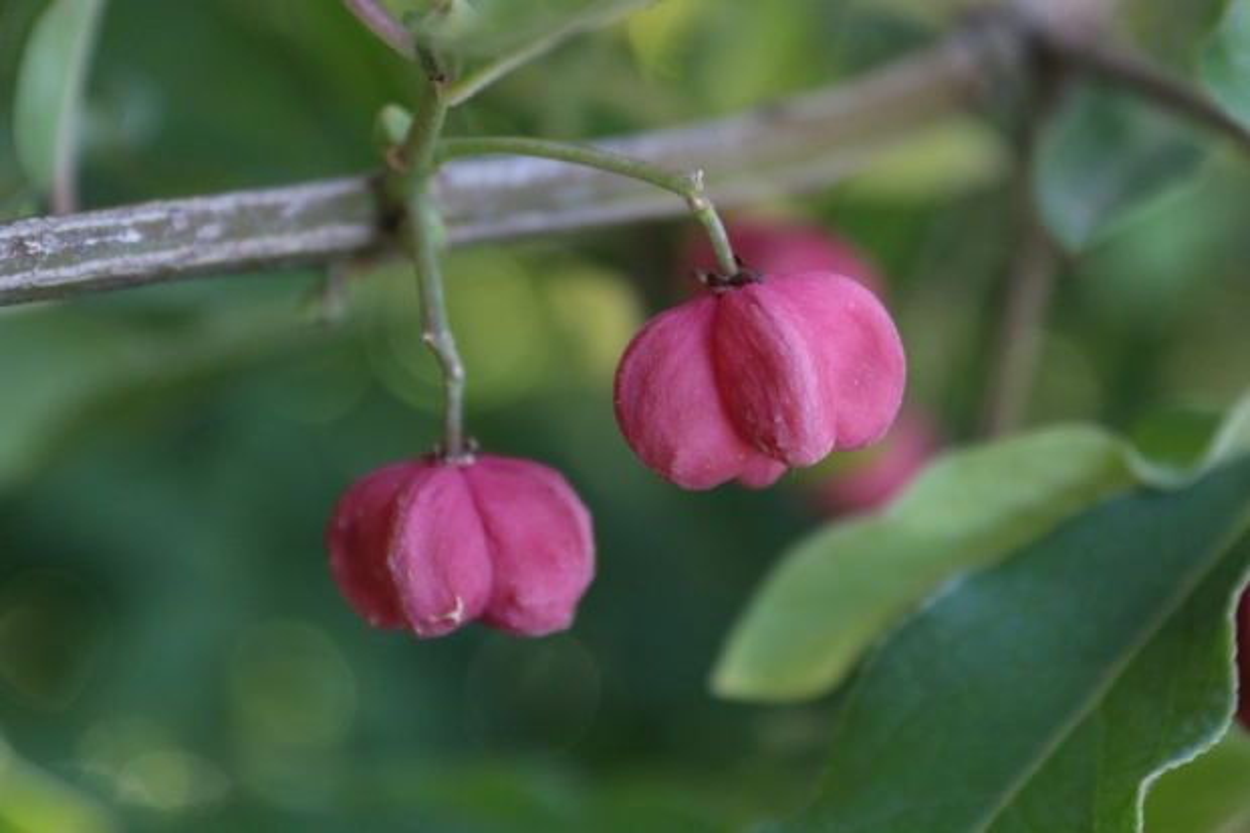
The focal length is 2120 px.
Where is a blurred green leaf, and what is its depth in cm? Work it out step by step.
Location: (910, 557)
Endpoints: (712, 678), (1103, 432)
Apparent size = sqrt((1103 - 712)^2 + (678 - 432)^2) = 462 px
Real size ≈ 2.7 cm
Depth = focal length * real size / apparent size = 2120 * 2.7 / 462 = 12.4 cm
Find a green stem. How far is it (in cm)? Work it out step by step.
Location: (428, 249)
Endpoints: (420, 51), (456, 462)
Apparent size = sqrt((456 - 420)^2 + (462 - 51)^2) = 413 px
Real size ≈ 1.8 cm
Depth = focal length * real size / apparent size = 2120 * 1.8 / 413 = 9.2 cm
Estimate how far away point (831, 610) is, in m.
0.126
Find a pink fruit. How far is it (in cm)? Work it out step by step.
Location: (761, 380)
Endpoints: (617, 418), (900, 341)
Apparent size = sqrt((900 - 617)^2 + (418 - 341)^2) = 293 px
Real size ≈ 1.2 cm
Depth = focal length * real size / apparent size = 2120 * 1.2 / 293 = 8.7 cm
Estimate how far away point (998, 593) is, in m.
0.117
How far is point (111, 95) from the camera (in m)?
0.150
